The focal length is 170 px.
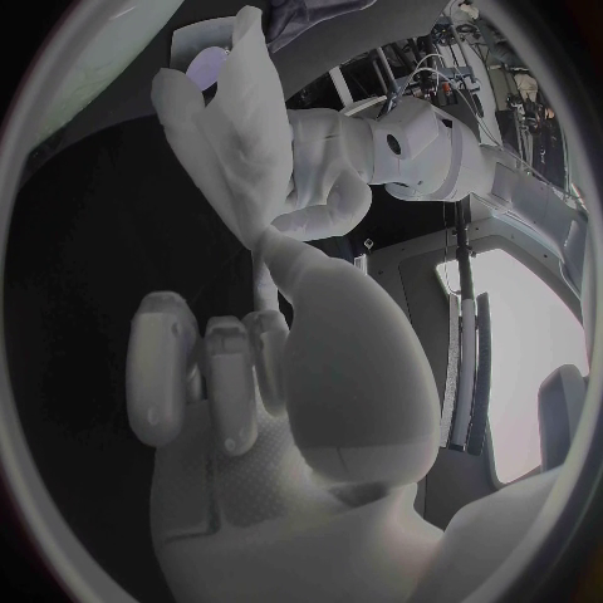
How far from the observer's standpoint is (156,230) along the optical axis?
1.289 ft

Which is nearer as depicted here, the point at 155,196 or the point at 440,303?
the point at 155,196

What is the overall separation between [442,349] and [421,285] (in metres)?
0.73

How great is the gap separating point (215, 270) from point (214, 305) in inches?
4.21

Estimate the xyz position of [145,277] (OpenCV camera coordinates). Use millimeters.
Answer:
(-429, -54, 362)

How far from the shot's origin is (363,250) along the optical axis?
8.324 ft

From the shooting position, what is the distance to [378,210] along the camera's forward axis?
2178 millimetres

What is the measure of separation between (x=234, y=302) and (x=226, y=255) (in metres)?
0.15

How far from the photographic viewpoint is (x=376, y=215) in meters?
2.23

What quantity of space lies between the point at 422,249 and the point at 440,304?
0.93 meters

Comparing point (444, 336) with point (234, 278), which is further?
point (444, 336)

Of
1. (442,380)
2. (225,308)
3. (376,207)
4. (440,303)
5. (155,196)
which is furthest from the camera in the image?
(376,207)

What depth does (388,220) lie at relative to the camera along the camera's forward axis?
86.82 inches

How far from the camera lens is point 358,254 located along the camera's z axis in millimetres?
2594

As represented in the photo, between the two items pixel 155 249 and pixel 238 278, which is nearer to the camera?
pixel 155 249

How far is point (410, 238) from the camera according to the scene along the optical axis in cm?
222.8

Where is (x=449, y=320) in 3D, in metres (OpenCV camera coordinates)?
(1.443, 0.155, 1.212)

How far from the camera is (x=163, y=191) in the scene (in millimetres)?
408

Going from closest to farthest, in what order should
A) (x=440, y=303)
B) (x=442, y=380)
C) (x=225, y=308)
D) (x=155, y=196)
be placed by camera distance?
(x=155, y=196) → (x=225, y=308) → (x=442, y=380) → (x=440, y=303)

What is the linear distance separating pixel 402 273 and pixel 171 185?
90.58 inches

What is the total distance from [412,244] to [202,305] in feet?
8.89

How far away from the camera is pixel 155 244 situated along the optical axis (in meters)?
0.39

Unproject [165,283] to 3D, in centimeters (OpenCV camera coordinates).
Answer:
(-39.5, -4.2, 41.6)
